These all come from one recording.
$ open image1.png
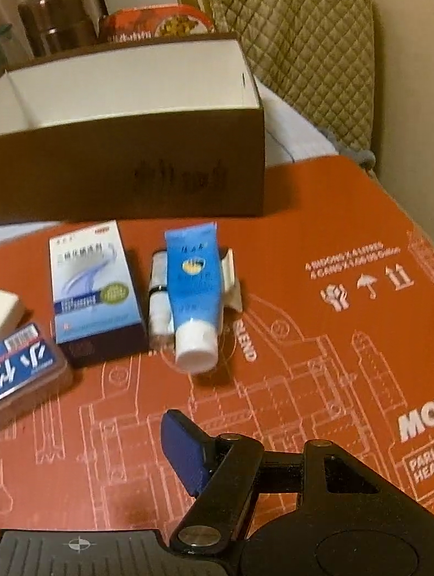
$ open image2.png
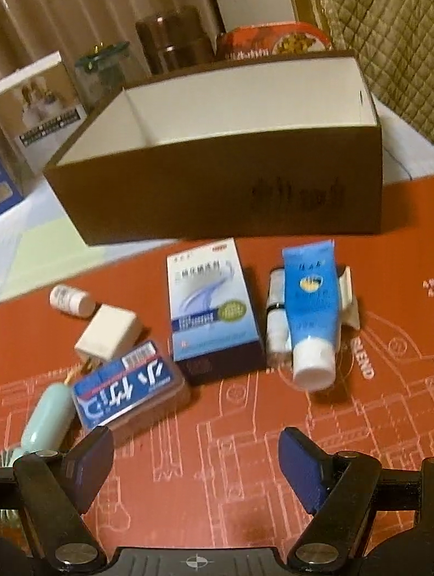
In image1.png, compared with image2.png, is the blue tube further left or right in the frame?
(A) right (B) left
B
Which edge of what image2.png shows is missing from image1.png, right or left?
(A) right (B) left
B
